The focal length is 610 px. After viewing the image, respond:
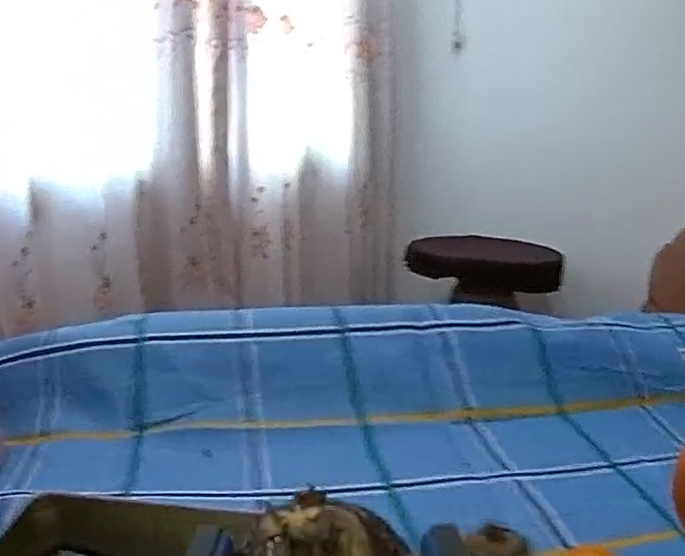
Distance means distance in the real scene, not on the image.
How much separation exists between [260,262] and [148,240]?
463 millimetres

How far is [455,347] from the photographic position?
0.460m

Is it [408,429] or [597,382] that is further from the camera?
[597,382]

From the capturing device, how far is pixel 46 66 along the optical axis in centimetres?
105.5

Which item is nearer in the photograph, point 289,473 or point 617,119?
point 289,473

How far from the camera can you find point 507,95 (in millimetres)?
2505

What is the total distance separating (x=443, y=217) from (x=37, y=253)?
1906 millimetres

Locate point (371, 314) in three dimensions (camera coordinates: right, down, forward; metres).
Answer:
(0.023, 0.029, 0.483)

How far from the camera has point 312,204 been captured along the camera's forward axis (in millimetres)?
2178

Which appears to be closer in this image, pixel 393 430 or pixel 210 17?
pixel 393 430

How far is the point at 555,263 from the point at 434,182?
0.761 m

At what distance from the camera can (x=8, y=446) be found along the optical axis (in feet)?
1.229

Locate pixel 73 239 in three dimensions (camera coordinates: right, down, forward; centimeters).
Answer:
(-55.7, -9.6, 118.0)

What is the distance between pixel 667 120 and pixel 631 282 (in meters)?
0.725

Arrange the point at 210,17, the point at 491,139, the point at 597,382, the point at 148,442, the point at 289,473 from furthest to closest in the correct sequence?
the point at 491,139 > the point at 210,17 > the point at 597,382 > the point at 148,442 > the point at 289,473

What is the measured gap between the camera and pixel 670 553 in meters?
0.267

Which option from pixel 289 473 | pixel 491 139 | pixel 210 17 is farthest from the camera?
pixel 491 139

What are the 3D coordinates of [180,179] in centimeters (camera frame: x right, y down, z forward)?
(-38.5, -24.6, 141.5)

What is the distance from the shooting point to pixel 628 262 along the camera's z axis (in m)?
2.392

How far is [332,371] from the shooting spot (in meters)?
0.442

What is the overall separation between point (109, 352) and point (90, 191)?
0.882 metres

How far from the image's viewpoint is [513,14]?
2420 millimetres

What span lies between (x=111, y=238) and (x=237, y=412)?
3.181 feet
